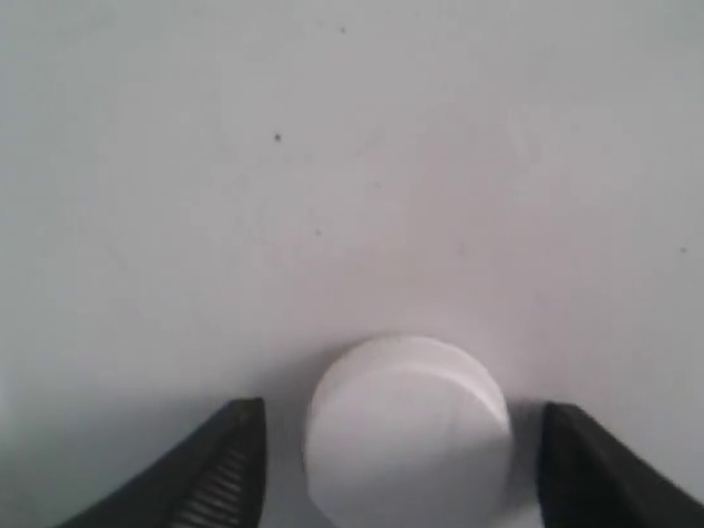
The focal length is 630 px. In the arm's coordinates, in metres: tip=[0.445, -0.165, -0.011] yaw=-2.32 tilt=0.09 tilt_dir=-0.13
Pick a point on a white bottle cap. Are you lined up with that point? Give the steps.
White bottle cap: at (406, 443)
Where the gripper would land: (412, 448)
Error right in the image ≈ 0.000 m
Error up in the image ≈ 0.006 m
Image right, in the arm's axes = (cos(yaw), sin(yaw)) = (cos(-2.32), sin(-2.32)) = (-0.681, -0.732)
Image up, in the arm's axes = (-sin(yaw), cos(yaw)) = (0.732, -0.681)
Move = error right * image right + error up * image up = 0.000 * (-0.681, -0.732) + 0.006 * (0.732, -0.681) = (0.004, -0.004) m
Target = tip + move = (0.445, -0.165) + (0.004, -0.004) = (0.449, -0.169) m
Distance to move = sqrt(0.004^2 + (-0.004)^2) = 0.006 m
Lined up (within 0.02 m)? 0.006 < 0.02, so yes
